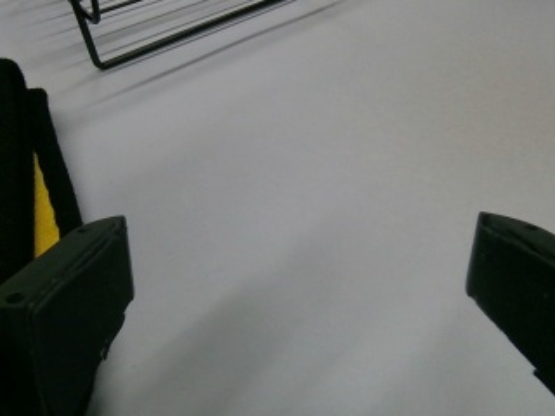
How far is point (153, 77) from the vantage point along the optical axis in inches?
8.72

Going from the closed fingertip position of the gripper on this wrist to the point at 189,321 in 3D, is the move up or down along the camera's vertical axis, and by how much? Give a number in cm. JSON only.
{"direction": "down", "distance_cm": 3.6}

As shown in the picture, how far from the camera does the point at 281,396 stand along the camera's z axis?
131 millimetres

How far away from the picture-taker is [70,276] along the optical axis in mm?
66

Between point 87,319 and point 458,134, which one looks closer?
point 87,319

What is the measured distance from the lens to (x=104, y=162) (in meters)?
0.182

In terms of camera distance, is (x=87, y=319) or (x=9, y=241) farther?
(x=9, y=241)

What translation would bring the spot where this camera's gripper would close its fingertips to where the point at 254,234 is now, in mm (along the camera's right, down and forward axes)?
(-15, 4, 53)

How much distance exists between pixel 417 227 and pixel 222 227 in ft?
0.297

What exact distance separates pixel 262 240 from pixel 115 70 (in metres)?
0.144

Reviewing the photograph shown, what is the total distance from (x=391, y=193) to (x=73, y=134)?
0.540 feet

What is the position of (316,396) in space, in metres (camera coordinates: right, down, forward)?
(0.014, 0.066, 0.132)

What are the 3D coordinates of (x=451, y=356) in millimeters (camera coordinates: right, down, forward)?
(66, 57, 146)

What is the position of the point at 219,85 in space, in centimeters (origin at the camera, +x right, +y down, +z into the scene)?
(-3.5, -7.3, 22.4)

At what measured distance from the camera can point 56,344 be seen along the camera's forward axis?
60 millimetres

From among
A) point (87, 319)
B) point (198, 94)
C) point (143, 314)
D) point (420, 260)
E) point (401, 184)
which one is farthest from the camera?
point (198, 94)

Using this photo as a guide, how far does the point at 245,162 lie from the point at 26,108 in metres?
0.115

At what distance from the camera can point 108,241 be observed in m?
0.080

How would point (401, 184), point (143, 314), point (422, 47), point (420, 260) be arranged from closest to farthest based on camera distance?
1. point (143, 314)
2. point (420, 260)
3. point (401, 184)
4. point (422, 47)

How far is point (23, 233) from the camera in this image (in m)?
0.147

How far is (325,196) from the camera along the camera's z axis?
7.24 inches

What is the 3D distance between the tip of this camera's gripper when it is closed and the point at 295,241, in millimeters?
54

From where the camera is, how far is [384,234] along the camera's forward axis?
0.175 m

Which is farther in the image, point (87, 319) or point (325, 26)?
point (325, 26)

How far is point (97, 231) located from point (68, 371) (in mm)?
29

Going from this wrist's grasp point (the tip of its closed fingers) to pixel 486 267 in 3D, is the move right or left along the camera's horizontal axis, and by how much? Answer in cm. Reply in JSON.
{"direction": "right", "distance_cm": 4.3}
